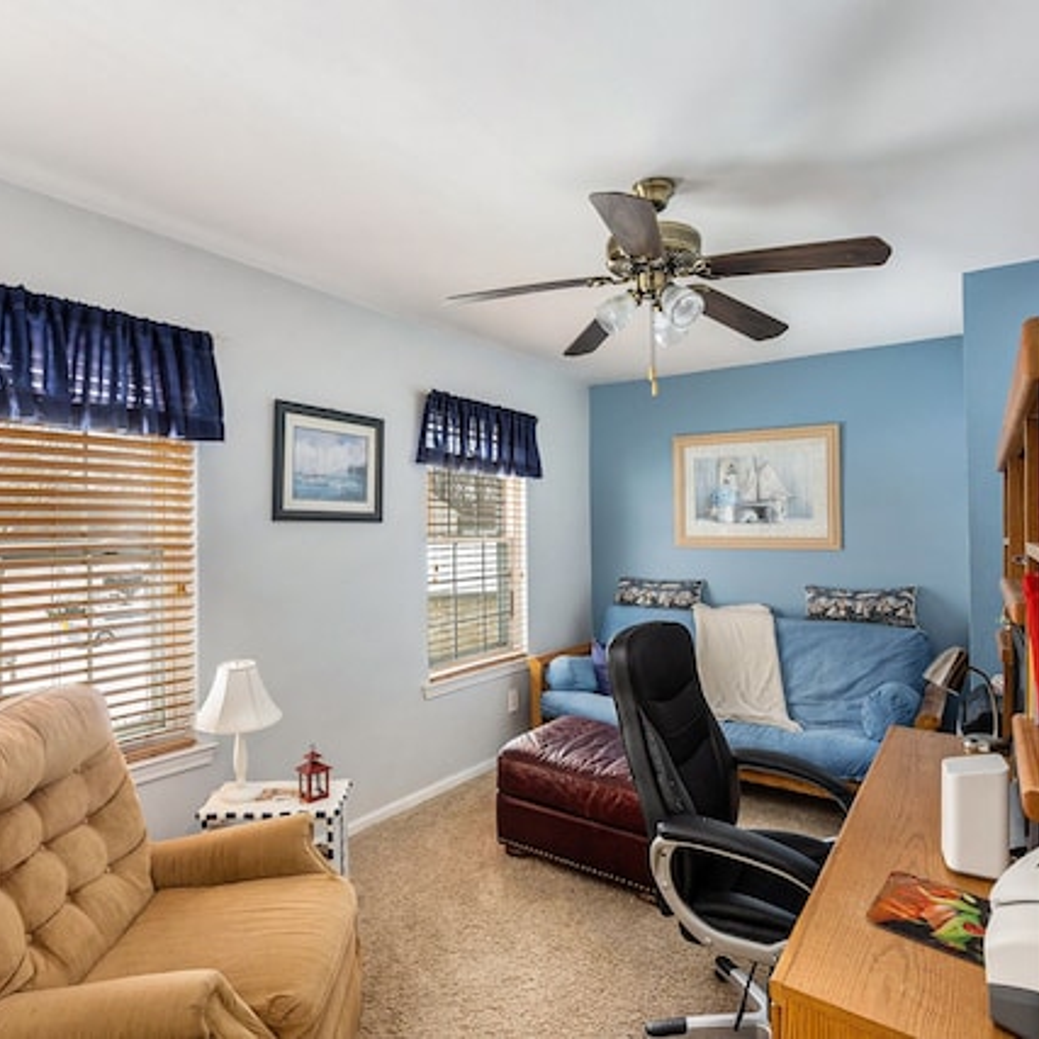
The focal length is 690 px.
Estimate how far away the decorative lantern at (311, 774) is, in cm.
233.8
